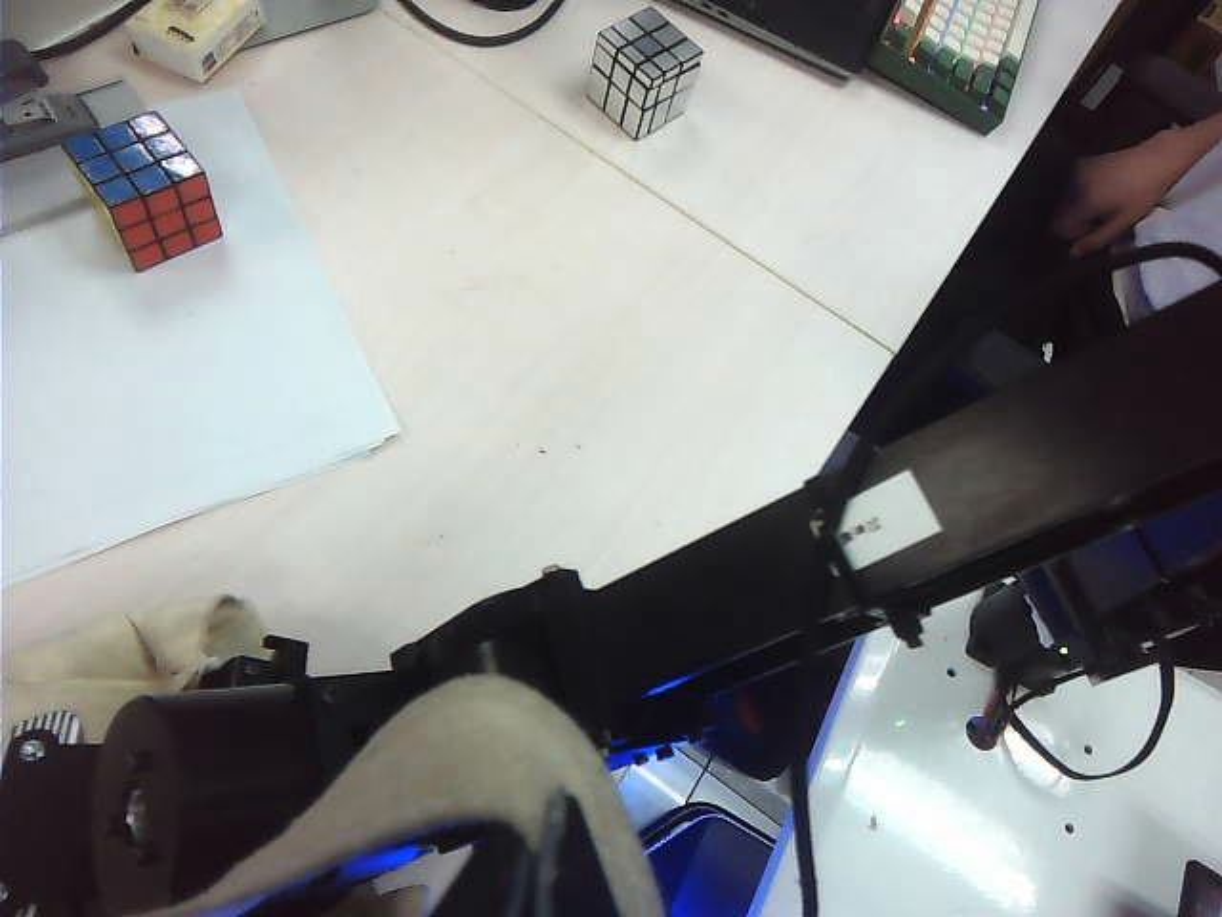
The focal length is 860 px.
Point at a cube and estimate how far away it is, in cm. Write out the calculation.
Location: (646, 65)
Endpoints: (599, 33), (684, 108)
Span in pixels = √((684 − 599)² + (108 − 33)²) = 113 px
True span ≈ 8.6 cm
Distance from the camera = focal length × true span / span in pixels = 860 × 8.6 / 113 = 65.5 cm
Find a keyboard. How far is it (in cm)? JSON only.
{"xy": [951, 52], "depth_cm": 75.9}
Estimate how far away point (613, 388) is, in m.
0.579
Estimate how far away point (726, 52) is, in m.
0.754
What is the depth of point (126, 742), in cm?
25.0
